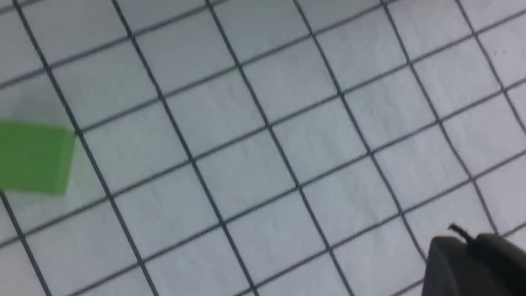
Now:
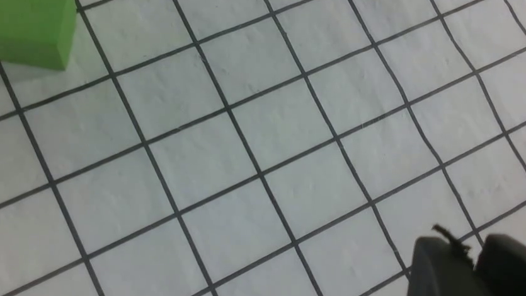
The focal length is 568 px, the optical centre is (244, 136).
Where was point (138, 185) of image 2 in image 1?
out of view
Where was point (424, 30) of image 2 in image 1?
[422, 136]
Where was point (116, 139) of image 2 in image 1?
[113, 259]
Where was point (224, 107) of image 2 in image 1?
[219, 222]
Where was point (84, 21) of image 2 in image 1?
[82, 143]
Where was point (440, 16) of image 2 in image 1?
[438, 121]
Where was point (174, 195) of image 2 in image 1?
out of view
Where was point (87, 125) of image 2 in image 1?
[85, 248]
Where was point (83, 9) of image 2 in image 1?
[81, 131]
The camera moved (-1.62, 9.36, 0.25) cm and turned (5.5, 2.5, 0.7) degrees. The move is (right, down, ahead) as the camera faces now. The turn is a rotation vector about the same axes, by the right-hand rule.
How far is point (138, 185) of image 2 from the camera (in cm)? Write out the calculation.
In image 1: out of view, so can't triangulate
Depth ≈ 28.3 cm
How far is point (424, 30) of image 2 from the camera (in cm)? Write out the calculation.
In image 1: (422, 136)
Lens distortion: small
With the camera's turn undone = (422, 136) rotated by (-5.5, -2.5, -0.7) degrees = (396, 188)
Parallax in y = 188 − 30 = 158 px
Pixels from centre = 188 − 136 = 52 px
Depth = (focal length × move down − pixels from centre × move ahead) / parallax = (568 × 9.36 − 52 × 0.25) / 158 = (5316.48 − 13) / 158 = 5303.48 / 158 = 33.6 cm
